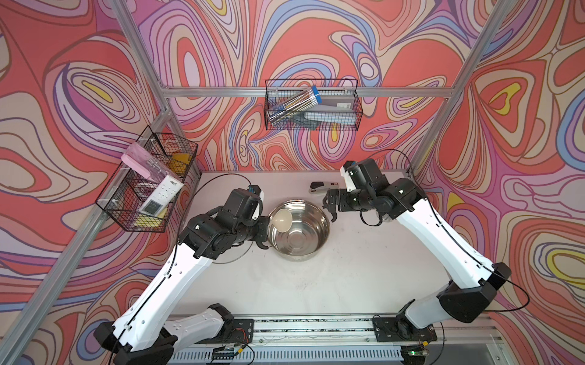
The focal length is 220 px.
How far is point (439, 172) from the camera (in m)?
1.027
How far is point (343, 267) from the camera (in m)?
0.890
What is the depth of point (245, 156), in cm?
118.6
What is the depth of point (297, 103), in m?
0.802
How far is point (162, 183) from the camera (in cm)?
68.6
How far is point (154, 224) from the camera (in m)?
0.673
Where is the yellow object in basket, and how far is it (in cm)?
(178, 163), 79.0 cm
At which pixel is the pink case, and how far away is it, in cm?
(152, 166), 73.4 cm
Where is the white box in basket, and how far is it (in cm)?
(337, 109), 90.0 cm
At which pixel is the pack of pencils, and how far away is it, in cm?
(311, 97), 79.1 cm
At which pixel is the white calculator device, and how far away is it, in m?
(155, 204), 0.702 m
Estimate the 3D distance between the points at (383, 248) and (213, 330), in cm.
69.8
